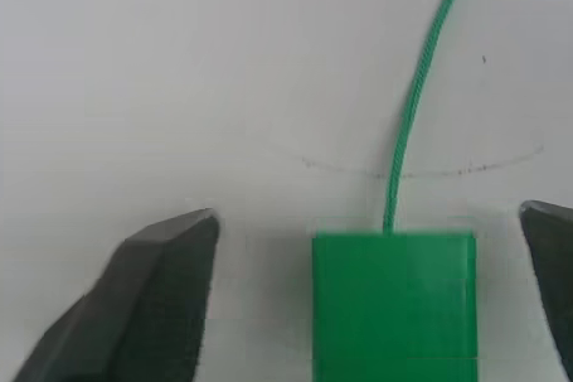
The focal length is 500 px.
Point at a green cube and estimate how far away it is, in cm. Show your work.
Position in the image: (394, 329)
Edge pixels: (314, 318), (475, 316)
Size in pixels = √((475 - 314)² + (318 - 316)²) = 161 px
Real size ≈ 2.7 cm
Distance = focal length × real size / size in pixels = 500 × 2.7 / 161 = 8.4 cm
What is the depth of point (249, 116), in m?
0.111
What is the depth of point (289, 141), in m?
0.110
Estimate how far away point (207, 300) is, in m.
0.091
